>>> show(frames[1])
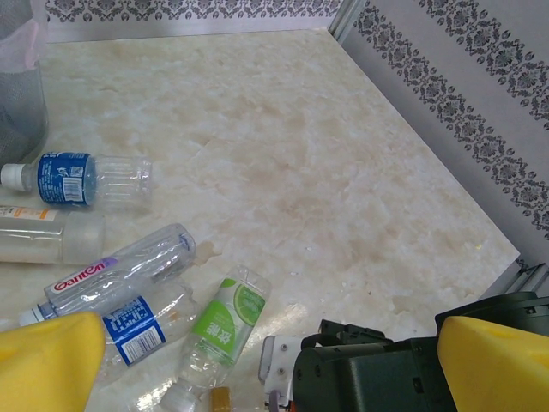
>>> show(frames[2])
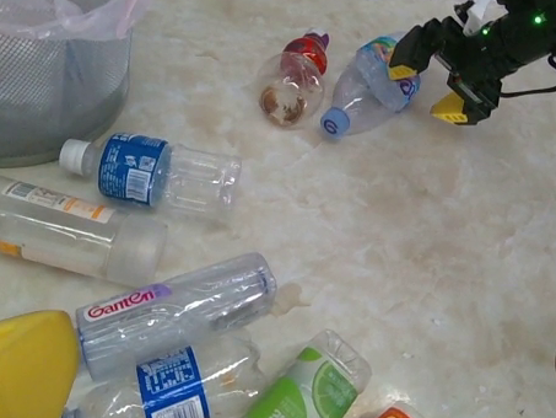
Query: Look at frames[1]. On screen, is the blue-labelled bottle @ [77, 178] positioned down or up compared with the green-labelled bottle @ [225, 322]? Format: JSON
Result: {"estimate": "up"}
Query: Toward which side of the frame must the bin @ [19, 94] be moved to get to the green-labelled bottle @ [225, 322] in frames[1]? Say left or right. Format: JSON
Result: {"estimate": "right"}
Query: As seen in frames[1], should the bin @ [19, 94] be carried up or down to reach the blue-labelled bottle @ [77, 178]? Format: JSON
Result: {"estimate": "down"}
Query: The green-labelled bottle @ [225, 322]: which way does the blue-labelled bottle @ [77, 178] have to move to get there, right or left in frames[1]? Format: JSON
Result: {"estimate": "right"}
